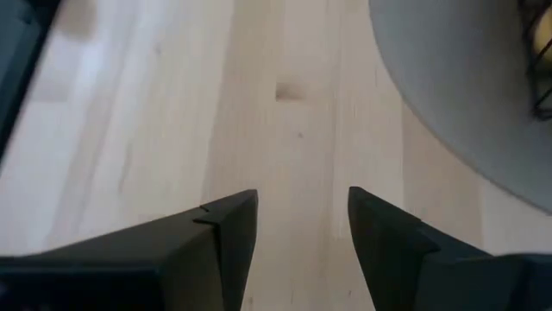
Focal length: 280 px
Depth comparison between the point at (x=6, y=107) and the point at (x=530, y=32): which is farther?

The point at (x=6, y=107)

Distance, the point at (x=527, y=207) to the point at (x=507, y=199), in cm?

1.1 centimeters

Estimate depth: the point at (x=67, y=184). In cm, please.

21.8 centimeters

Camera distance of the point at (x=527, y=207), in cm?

16.8 centimeters

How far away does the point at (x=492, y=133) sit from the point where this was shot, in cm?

18.1 centimeters

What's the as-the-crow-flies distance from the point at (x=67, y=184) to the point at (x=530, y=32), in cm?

36.1 centimeters

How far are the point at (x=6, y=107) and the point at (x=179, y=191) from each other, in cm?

18.7 centimeters

